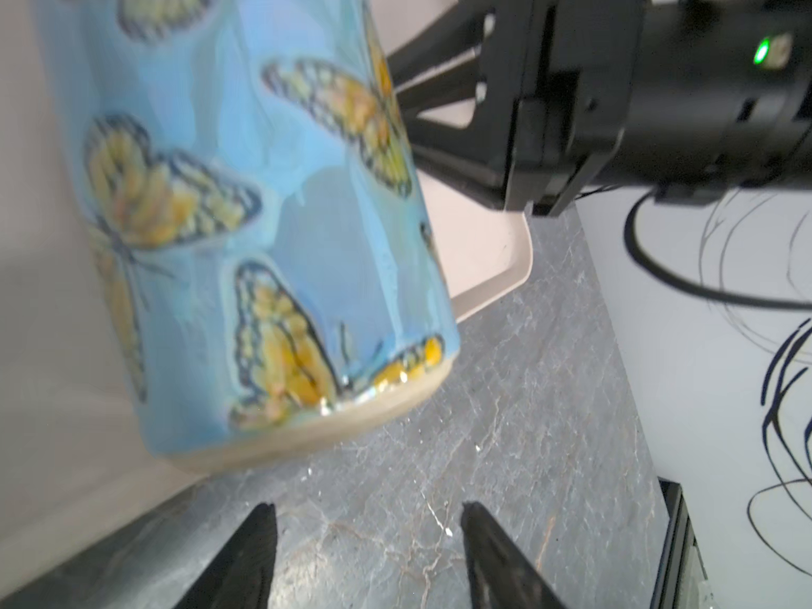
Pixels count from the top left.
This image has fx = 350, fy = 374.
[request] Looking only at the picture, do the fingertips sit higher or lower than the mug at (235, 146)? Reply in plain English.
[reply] The fingertips are lower in the picture.
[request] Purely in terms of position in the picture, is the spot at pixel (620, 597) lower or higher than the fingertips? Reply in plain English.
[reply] In the picture, the spot at pixel (620, 597) appears lower than the fingertips.
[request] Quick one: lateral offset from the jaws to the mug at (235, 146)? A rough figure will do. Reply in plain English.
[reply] To line the gripper up with the mug at (235, 146), it needs to move 0.02 metres left.
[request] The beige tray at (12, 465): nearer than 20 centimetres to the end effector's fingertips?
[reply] yep
